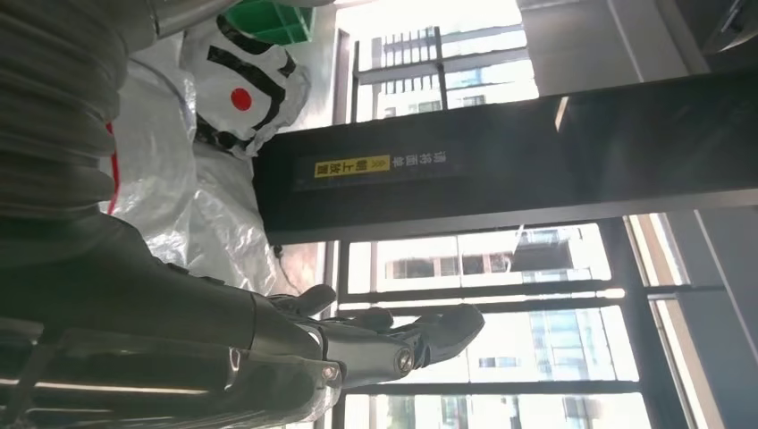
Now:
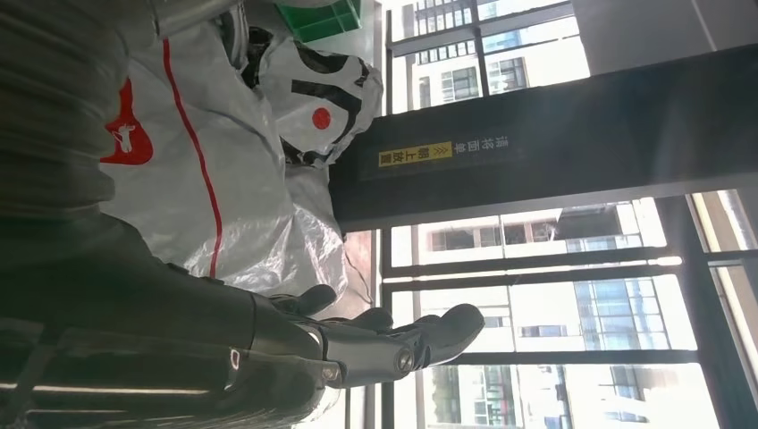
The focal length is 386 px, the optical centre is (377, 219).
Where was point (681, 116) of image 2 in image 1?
[609, 140]
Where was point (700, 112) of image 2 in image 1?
[626, 137]
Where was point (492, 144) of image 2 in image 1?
[430, 159]
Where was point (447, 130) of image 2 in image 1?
[388, 144]
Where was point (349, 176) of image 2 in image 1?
[284, 187]
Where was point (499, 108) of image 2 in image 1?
[443, 123]
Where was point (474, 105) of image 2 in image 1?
[417, 119]
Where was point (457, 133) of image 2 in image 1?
[397, 147]
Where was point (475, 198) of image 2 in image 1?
[410, 213]
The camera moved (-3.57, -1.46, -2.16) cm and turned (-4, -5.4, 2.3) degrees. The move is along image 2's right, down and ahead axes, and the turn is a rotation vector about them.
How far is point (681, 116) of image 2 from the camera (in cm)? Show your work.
In image 1: (609, 140)
Lens distortion: small
With the camera's turn undone = (609, 140) rotated by (4, 5.4, -2.3) degrees = (662, 94)
Disparity in y = 94 − 116 = -22 px
Pixels from centre = 94 − 219 = -125 px
Depth = (focal length × move down − pixels from centre × move ahead) / disparity = (386 × (-1.46) − (-125) × (-2.16)) / (-22) = (-563.56 − 270) / (-22) = -833.56 / (-22) = 37.9 cm
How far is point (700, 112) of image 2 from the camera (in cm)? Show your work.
In image 1: (626, 137)
Lens distortion: small
With the camera's turn undone = (626, 137) rotated by (4, 5.4, -2.3) degrees = (682, 90)
Disparity in y = 90 − 112 = -22 px
Pixels from centre = 90 − 219 = -129 px
Depth = (focal length × move down − pixels from centre × move ahead) / disparity = (386 × (-1.46) − (-129) × (-2.16)) / (-22) = (-563.56 − 278.64) / (-22) = -842.2 / (-22) = 38.3 cm
